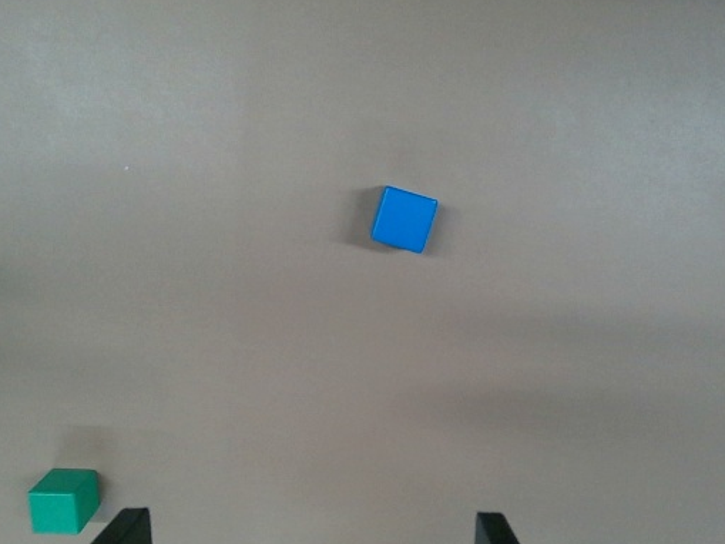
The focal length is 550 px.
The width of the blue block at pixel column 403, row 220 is 5 cm.
